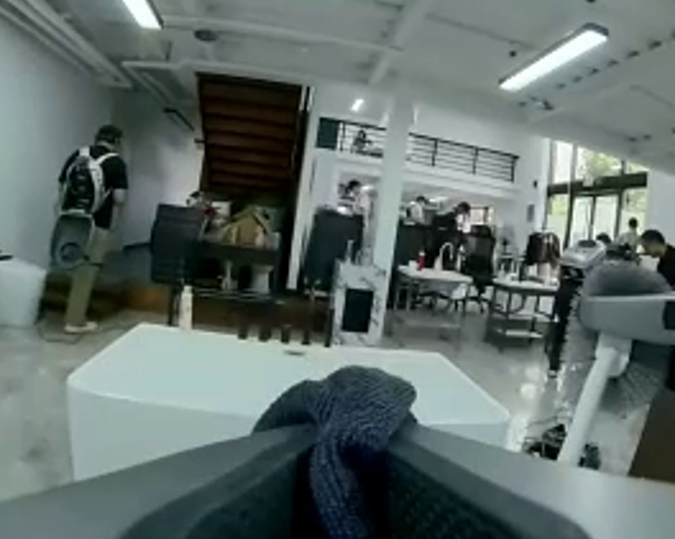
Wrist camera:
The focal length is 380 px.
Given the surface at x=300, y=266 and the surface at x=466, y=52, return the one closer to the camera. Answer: When the surface at x=300, y=266 and the surface at x=466, y=52 are compared by distance to the camera, the closer is the surface at x=466, y=52.
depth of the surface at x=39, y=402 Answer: The surface at x=39, y=402 lies at roughly 1.81 metres from the camera.
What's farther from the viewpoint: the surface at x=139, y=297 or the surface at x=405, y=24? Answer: Of the surface at x=139, y=297 and the surface at x=405, y=24, the more remote from the camera is the surface at x=139, y=297.
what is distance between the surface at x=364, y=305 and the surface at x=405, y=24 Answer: The vector from the surface at x=364, y=305 to the surface at x=405, y=24 has a length of 2.41 metres.
